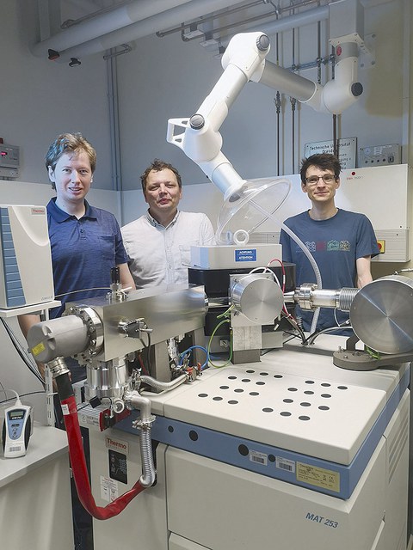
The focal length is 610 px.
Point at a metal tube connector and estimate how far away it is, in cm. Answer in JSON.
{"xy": [323, 297], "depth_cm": 188.1}
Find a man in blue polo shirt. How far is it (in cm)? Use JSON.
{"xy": [79, 233], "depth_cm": 229.9}
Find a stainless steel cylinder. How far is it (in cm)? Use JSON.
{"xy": [58, 338], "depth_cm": 148.4}
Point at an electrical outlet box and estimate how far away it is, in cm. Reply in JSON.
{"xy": [379, 155], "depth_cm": 307.6}
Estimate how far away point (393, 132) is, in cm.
309.7
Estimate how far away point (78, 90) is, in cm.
386.0
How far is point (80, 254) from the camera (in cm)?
226.5
